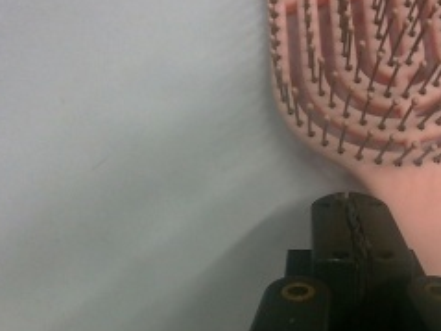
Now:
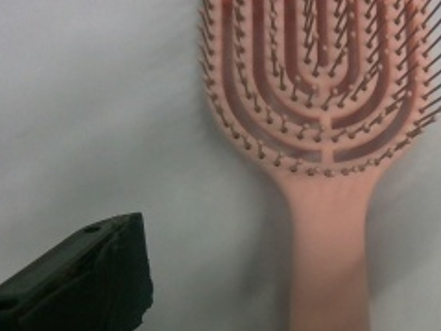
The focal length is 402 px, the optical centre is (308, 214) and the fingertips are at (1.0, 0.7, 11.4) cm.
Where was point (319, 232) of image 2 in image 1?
[417, 225]
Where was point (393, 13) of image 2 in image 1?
out of view
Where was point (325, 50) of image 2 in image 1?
[399, 40]
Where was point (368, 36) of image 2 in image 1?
out of view
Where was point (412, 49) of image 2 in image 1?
out of view
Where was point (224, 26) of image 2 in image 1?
[290, 32]
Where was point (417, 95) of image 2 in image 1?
out of view
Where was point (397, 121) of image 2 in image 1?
out of view
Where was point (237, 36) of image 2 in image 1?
[305, 38]
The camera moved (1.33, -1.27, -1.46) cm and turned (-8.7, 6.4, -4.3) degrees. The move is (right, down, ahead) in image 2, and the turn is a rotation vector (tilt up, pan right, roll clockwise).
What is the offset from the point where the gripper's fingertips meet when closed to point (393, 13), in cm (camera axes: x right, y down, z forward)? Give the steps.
Same point in image 1: out of view, so can't triangulate
Depth by eye ≈ 12.2 cm
Right of the camera = (x − centre x) × depth ÷ focal length = (393 − 308) × 12.2 ÷ 402 = 2.6 cm
Down from the camera = (y − centre y) × depth ÷ focal length = (13 − 214) × 12.2 ÷ 402 = -6.1 cm
Offset = (right, down, depth) − fingertips = (2.6, -6.1, 12.2) − (1.0, 0.7, 11.4) = (1.6, -6.8, 0.8) cm
Between the fingers? no
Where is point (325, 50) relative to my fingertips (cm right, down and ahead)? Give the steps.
Same point in image 1: (399, 40)
Lens distortion: small
Corrected for the turn = (399, 40) rotated by (8.7, -6.4, 4.3) degrees = (374, -27)
Parallax in y = -27 − 50 = -77 px
Pixels from centre = -27 − 214 = -241 px
Depth = (focal length × move down − pixels from centre × move ahead) ÷ parallax = (402 × (-1.27) − (-241) × (-1.46)) ÷ (-77) = (-510.54 − 351.86) ÷ (-77) = -862.4 ÷ (-77) = 11.2 cm
Right of the camera = (x − centre x) × depth ÷ focal length = (325 − 308) × 11.2 ÷ 402 = 0.5 cm
Down from the camera = (y − centre y) × depth ÷ focal length = (50 − 214) × 11.2 ÷ 402 = -4.6 cm
Offset = (right, down, depth) − fingertips = (0.5, -4.6, 11.2) − (1.0, 0.7, 11.4) = (-0.5, -5.3, -0.2) cm
Between the fingers? no
